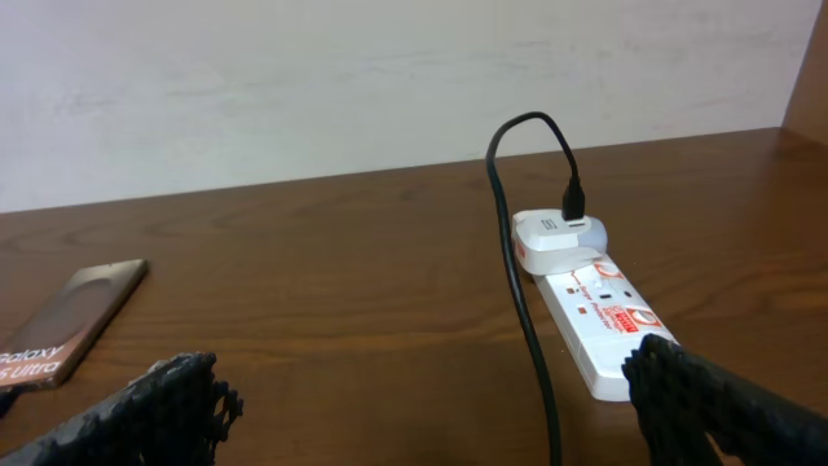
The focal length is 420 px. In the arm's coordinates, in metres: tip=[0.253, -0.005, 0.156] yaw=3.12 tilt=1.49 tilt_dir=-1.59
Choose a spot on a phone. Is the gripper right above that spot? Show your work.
Phone: pixel (71, 325)
Where the gripper would land: below the image
Gap right in the image: about -0.319 m
Gap up in the image: about 0.213 m
Image right, in the arm's axes = (cos(yaw), sin(yaw)) = (cos(3.12), sin(3.12)) = (-1.000, 0.022)
Image up, in the arm's axes = (-sin(yaw), cos(yaw)) = (-0.022, -1.000)
Move = gap right * image right + gap up * image up = -0.319 * (-1.000, 0.022) + 0.213 * (-0.022, -1.000) = (0.314, -0.220) m
New position = tip + move = (0.253, -0.005) + (0.314, -0.220) = (0.567, -0.225) m
Length of the move = sqrt(0.314^2 + (-0.220)^2) = 0.383 m
Lined up (within 0.02 m)? 0.383 >= 0.02, so no
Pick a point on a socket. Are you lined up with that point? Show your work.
Socket: pixel (602, 317)
Where the gripper would land: below the image
Gap right in the image: about 0.121 m
Gap up in the image: about 0.161 m
Image right, in the arm's axes = (cos(yaw), sin(yaw)) = (cos(3.12), sin(3.12)) = (-1.000, 0.022)
Image up, in the arm's axes = (-sin(yaw), cos(yaw)) = (-0.022, -1.000)
Move = gap right * image right + gap up * image up = 0.121 * (-1.000, 0.022) + 0.161 * (-0.022, -1.000) = (-0.125, -0.158) m
New position = tip + move = (0.253, -0.005) + (-0.125, -0.158) = (0.128, -0.163) m
Length of the move = sqrt((-0.125)^2 + (-0.158)^2) = 0.201 m
Lined up (within 0.02 m)? 0.201 >= 0.02, so no
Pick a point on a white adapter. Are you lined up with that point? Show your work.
White adapter: pixel (556, 236)
Where the gripper would land: below the image
Gap right in the image: about 0.105 m
Gap up in the image: about 0.221 m
Image right, in the arm's axes = (cos(yaw), sin(yaw)) = (cos(3.12), sin(3.12)) = (-1.000, 0.022)
Image up, in the arm's axes = (-sin(yaw), cos(yaw)) = (-0.022, -1.000)
Move = gap right * image right + gap up * image up = 0.105 * (-1.000, 0.022) + 0.221 * (-0.022, -1.000) = (-0.110, -0.219) m
New position = tip + move = (0.253, -0.005) + (-0.110, -0.219) = (0.143, -0.224) m
Length of the move = sqrt((-0.110)^2 + (-0.219)^2) = 0.245 m
Lined up (within 0.02 m)? 0.245 >= 0.02, so no
